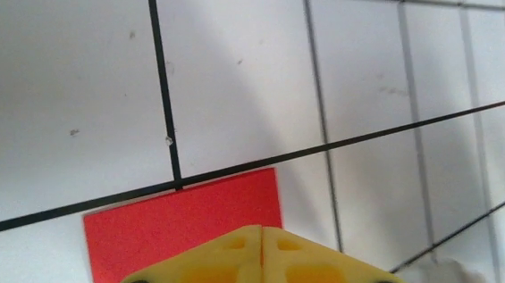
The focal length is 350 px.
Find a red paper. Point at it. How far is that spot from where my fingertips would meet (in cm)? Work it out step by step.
Where the fingertips would meet: at (260, 244), depth ≈ 9.4 cm
Red paper: at (132, 237), depth ≈ 15.7 cm
Ahead = object depth - fingertip depth = 15.7 - 9.4 = 6.3 cm
Right of the fingertips ≈ -5.6 cm
Down from the fingertips ≈ 2.0 cm
Total distance = √(ahead² + right² + down²) = √(6.3² + (-5.6)² + 2.0²) = 8.7 cm
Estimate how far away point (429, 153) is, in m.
0.29
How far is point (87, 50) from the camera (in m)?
0.15
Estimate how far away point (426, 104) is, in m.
0.29
